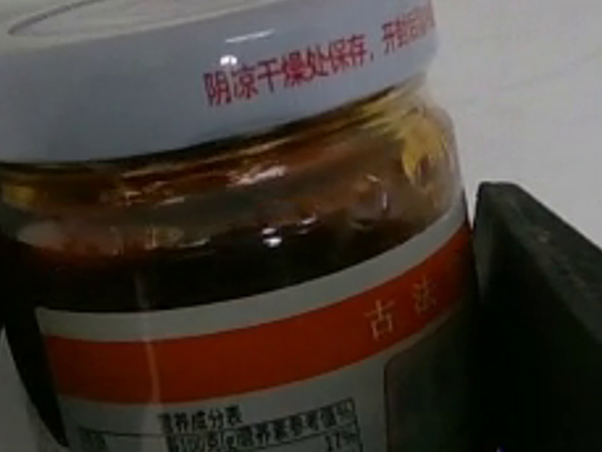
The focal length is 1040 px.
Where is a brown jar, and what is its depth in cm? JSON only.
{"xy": [214, 156], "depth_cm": 10.3}
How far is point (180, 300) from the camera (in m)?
0.103
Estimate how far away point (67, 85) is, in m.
0.102
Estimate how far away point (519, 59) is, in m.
0.184
